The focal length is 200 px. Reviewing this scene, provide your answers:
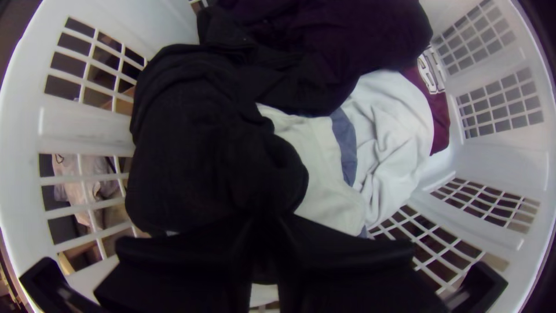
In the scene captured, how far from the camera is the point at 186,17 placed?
0.20 meters

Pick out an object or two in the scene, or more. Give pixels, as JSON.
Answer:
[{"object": "bunched black cloth", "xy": [215, 139]}, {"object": "white cloth", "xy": [324, 168]}]

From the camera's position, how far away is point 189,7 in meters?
0.20

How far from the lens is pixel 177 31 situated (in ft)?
0.68
